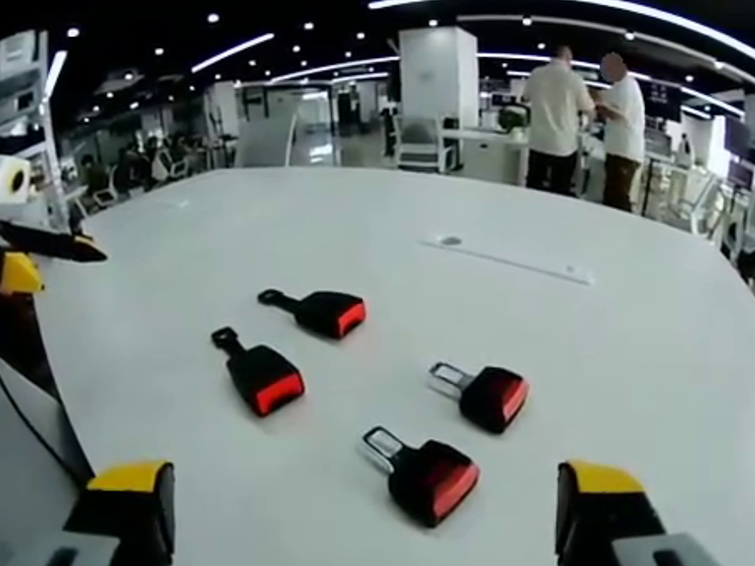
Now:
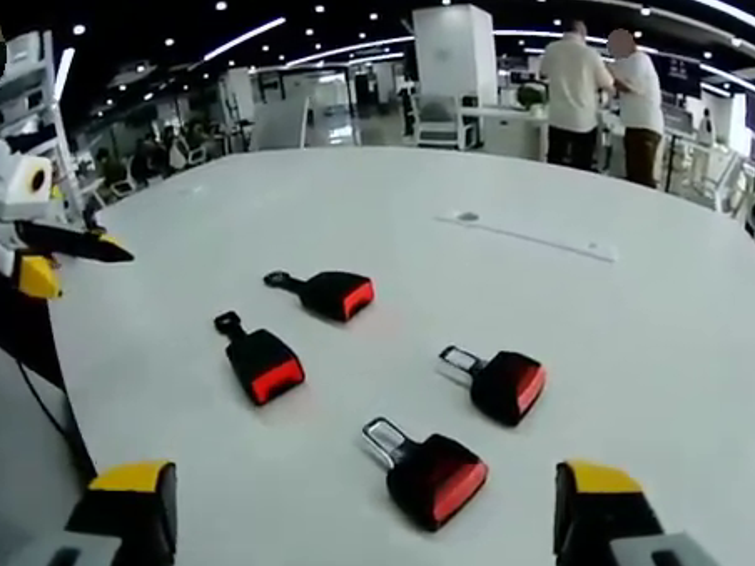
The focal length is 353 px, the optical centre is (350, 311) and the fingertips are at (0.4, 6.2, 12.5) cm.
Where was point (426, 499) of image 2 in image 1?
[426, 498]
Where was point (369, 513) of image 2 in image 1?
[370, 513]
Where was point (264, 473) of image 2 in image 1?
[269, 479]
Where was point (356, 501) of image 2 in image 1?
[357, 503]
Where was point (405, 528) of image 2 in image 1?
[405, 526]
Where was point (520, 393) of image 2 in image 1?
[505, 403]
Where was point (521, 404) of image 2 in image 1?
[507, 414]
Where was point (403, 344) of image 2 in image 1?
[393, 361]
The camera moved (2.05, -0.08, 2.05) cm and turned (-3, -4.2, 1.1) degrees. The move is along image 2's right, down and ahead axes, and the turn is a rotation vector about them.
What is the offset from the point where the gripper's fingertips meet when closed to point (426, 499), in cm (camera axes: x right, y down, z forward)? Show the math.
In image 1: (426, 498)
Lens distortion: noticeable, but triangulation still works here
Corrected for the turn = (426, 498) rotated by (3, 4.2, -1.1) degrees = (455, 476)
Shift in x = 455 - 426 = 29 px
Pixels from centre = 455 - 350 = 105 px
Depth = (focal length × move right - pixels from centre × move ahead) / shift = (353 × 2.05 - 105 × 2.05) / 29 = (723.65 - 215.25) / 29 = 508.4 / 29 = 17.5 cm
Right of the camera ≈ 4.3 cm
Down from the camera ≈ 10.5 cm
From the fingertips = (right, down, depth) - fingertips = (4.3, 10.5, 17.5) - (0.4, 6.2, 12.5) = (3.9, 4.3, 5.0) cm
Would closing now pinch that exact spot? no
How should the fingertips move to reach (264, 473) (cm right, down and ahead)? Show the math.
In image 1: (269, 479)
Lens distortion: noticeable, but triangulation still works here
Corrected for the turn = (269, 479) rotated by (3, 4.2, -1.1) degrees = (300, 456)
Shift in x = 300 - 264 = 36 px
Pixels from centre = 300 - 350 = -50 px
Depth = (focal length × move right - pixels from centre × move ahead) / shift = (353 × 2.05 - (-50) × 2.05) / 36 = (723.65 - (-102.5)) / 36 = 826.15 / 36 = 22.9 cm
Right of the camera ≈ -6.1 cm
Down from the camera ≈ 11.6 cm
From the fingertips = (right, down, depth) - fingertips = (-6.1, 11.6, 22.9) - (0.4, 6.2, 12.5) = (-6.5, 5.4, 10.4) cm
Would closing now pinch that exact spot? no
